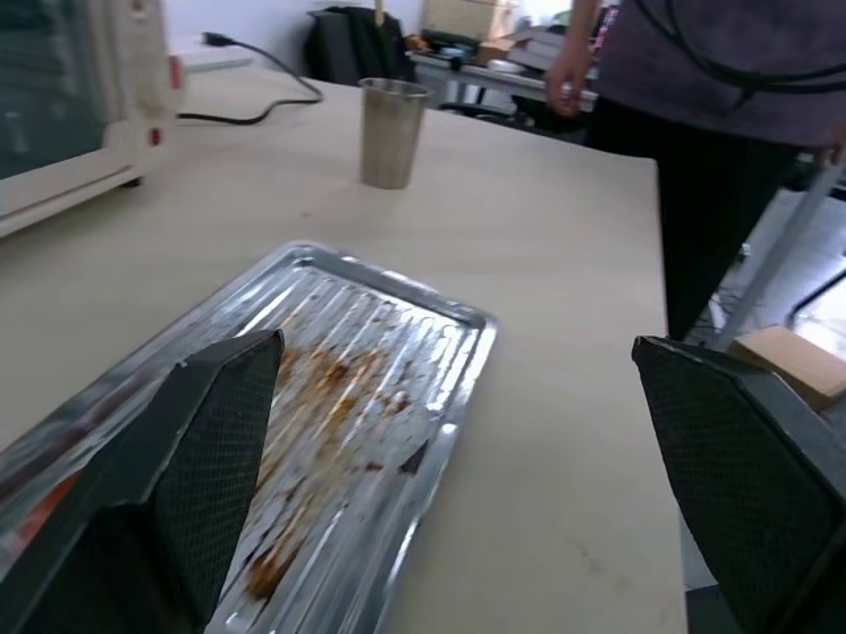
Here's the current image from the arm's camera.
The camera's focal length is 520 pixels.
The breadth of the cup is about 4.9 cm.
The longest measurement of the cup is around 9.8 cm.
